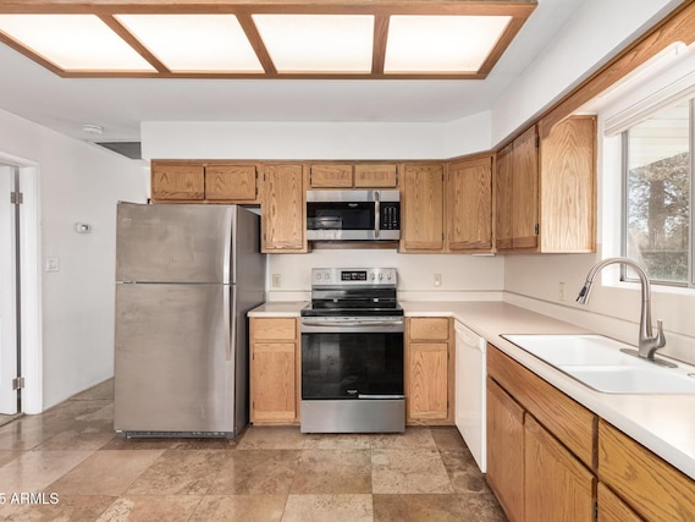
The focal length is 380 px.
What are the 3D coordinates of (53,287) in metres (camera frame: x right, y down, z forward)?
(-2.51, 0.23, 3.35)

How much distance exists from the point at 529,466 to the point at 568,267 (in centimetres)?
127

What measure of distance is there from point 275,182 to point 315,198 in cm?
37

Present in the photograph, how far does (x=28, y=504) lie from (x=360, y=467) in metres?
1.78

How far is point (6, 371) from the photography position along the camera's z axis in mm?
3190

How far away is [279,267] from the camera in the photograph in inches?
134

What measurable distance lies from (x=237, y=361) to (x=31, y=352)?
1.85 meters

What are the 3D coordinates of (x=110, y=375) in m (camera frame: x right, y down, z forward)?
(-2.46, 1.19, 4.06)

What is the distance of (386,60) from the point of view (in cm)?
208

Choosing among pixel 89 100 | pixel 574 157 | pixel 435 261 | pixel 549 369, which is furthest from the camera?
pixel 435 261

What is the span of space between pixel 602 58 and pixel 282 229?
232 cm

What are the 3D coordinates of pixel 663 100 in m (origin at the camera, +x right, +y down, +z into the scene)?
(1.34, -0.68, 1.56)

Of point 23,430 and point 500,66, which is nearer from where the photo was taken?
point 500,66

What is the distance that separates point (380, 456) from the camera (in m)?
2.44

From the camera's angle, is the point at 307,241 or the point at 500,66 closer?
the point at 500,66

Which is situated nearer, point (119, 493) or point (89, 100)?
point (119, 493)

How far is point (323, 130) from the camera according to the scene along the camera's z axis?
3.09 meters

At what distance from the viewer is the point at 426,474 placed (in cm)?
223

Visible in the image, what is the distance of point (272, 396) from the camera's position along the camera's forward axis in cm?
285

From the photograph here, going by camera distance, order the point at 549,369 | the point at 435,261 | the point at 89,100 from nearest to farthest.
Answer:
the point at 549,369 → the point at 89,100 → the point at 435,261

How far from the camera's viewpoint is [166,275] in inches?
107

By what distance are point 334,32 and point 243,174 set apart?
157cm

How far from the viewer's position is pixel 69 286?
3524mm
